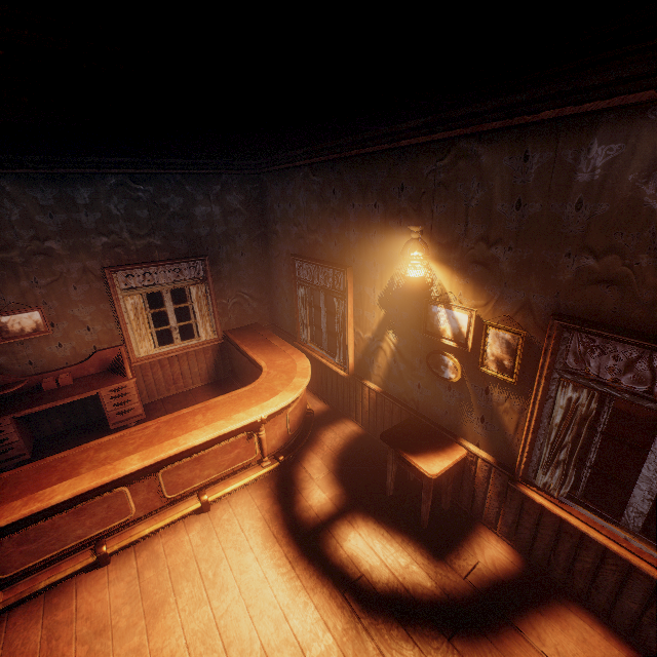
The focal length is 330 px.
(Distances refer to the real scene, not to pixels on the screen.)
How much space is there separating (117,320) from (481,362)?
17.6ft

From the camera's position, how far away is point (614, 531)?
8.14 ft

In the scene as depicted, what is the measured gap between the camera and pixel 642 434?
4.71m

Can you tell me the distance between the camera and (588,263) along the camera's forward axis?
2250mm

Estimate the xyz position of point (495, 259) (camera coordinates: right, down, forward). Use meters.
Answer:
(1.41, -0.58, 2.77)

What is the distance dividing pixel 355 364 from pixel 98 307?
13.4ft

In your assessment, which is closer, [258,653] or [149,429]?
[258,653]

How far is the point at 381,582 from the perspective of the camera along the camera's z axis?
10.0ft

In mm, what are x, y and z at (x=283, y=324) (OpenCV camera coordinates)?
(-897, -72, 6602)

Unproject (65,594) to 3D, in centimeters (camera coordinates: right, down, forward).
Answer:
(-245, 247, 305)

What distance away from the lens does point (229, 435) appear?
3814mm

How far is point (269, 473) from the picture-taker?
4.27 m

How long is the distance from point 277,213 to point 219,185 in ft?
3.58

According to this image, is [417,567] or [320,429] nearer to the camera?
[417,567]

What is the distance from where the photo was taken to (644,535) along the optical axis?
2.39 meters

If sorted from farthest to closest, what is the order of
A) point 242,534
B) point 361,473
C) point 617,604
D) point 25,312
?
1. point 25,312
2. point 361,473
3. point 242,534
4. point 617,604

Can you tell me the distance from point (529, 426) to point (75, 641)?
13.8 ft

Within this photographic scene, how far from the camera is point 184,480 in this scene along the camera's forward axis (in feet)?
11.9

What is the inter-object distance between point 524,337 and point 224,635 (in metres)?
3.49

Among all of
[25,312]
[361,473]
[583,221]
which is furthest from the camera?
[25,312]

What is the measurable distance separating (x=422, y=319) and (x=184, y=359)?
4537 mm

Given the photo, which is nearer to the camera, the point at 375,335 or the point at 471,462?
the point at 471,462

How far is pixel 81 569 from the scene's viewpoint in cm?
321
